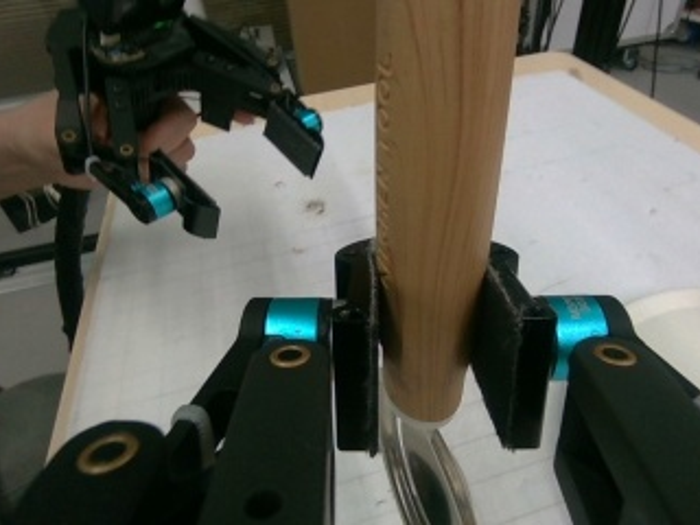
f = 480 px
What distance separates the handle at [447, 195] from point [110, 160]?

It comes to 0.186 m.

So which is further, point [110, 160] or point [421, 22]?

It's point [110, 160].

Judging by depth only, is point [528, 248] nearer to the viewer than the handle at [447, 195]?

No.

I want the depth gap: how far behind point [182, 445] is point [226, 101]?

0.201 m farther.

